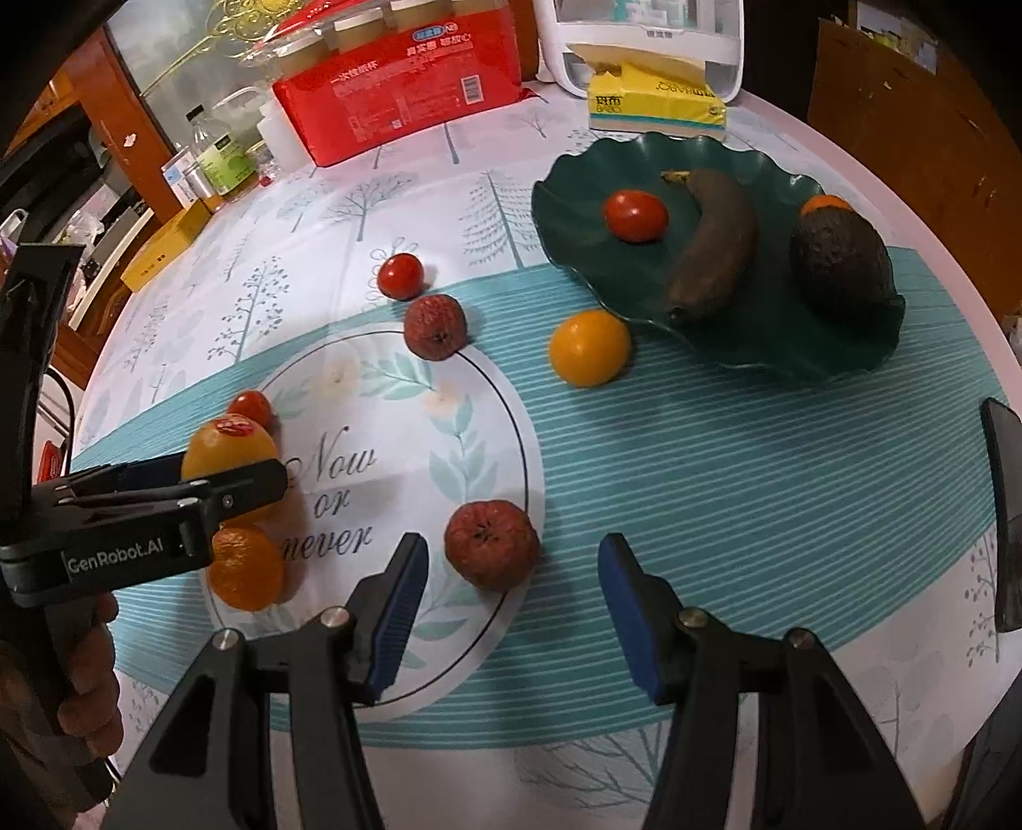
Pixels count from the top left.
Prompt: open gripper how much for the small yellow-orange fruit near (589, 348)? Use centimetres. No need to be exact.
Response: 3 cm

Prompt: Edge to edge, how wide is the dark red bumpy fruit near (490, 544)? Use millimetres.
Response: 32 mm

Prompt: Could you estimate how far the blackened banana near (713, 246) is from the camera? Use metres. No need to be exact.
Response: 0.15 m

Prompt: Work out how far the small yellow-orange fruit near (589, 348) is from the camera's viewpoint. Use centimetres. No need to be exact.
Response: 14 cm

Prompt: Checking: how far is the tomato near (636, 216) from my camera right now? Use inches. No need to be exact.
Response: 7 in

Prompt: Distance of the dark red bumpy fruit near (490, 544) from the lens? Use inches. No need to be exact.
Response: 5 in

